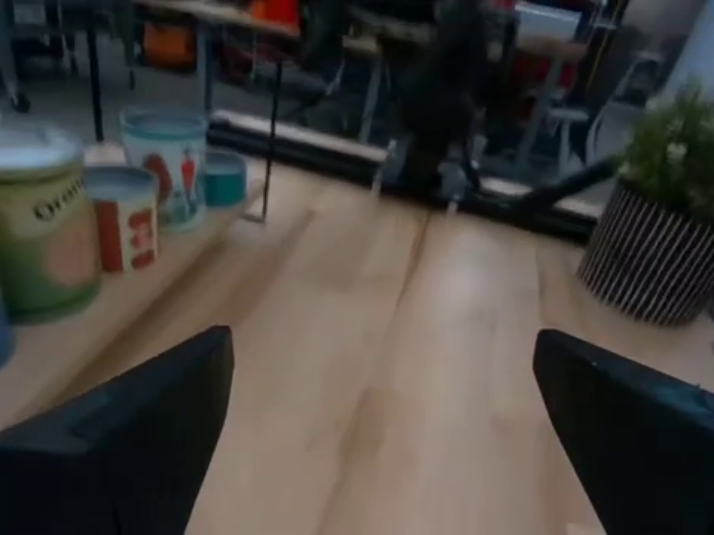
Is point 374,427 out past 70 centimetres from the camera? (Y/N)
N.
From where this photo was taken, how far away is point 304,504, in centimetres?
It's 27.0 centimetres away.
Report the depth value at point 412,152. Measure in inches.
Roughly 25.9 inches.
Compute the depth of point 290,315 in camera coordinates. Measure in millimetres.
Around 412 millimetres.
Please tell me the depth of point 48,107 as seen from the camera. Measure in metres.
Approximately 3.059 metres.
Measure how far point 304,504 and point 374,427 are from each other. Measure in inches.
Around 2.9 inches.
